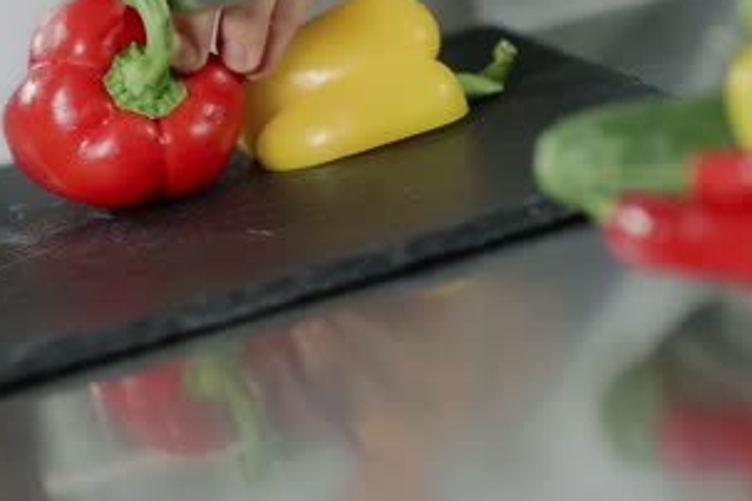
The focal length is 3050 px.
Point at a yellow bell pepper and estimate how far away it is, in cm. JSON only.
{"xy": [361, 83], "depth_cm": 109.7}
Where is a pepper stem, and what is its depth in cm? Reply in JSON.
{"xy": [147, 60], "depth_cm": 106.4}
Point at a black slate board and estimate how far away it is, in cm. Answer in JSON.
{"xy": [184, 254], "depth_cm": 99.8}
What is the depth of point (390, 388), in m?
0.86
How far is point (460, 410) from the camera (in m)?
0.83
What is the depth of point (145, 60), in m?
1.06
